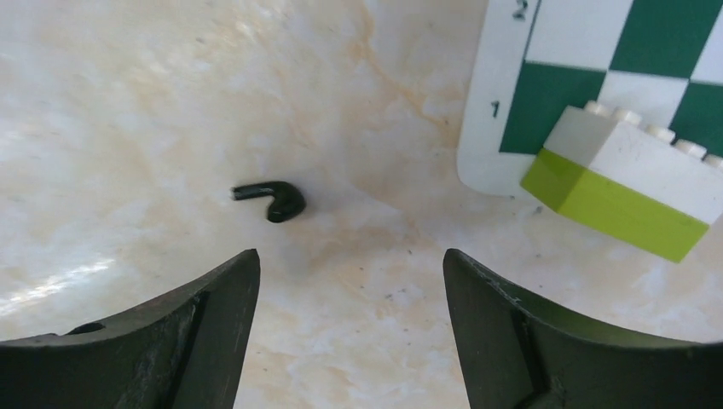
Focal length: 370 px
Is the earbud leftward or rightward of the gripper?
Left
